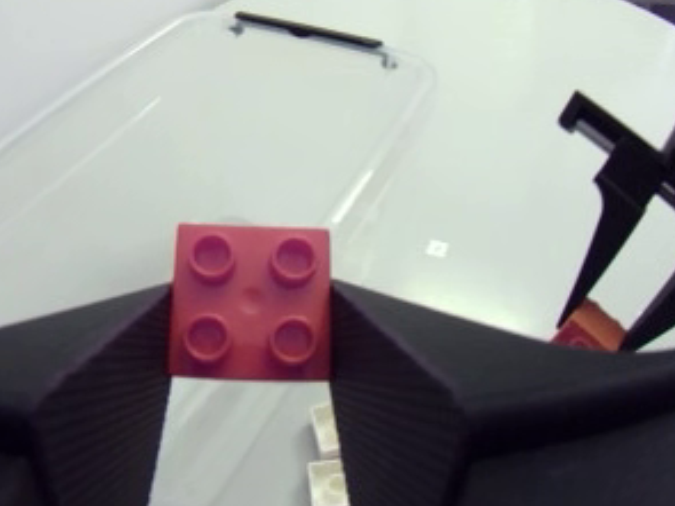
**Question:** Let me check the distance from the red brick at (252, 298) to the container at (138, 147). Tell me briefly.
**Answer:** Estimated: 10.6 in.

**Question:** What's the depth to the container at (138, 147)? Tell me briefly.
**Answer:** Approximately 12.7 in.

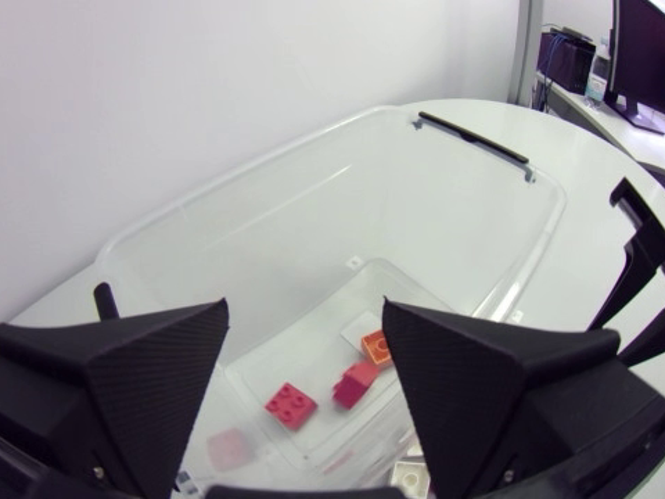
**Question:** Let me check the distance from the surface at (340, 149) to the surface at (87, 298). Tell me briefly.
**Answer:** Estimated: 15.6 in.

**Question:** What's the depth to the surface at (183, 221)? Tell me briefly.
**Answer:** Approximately 7.5 in.

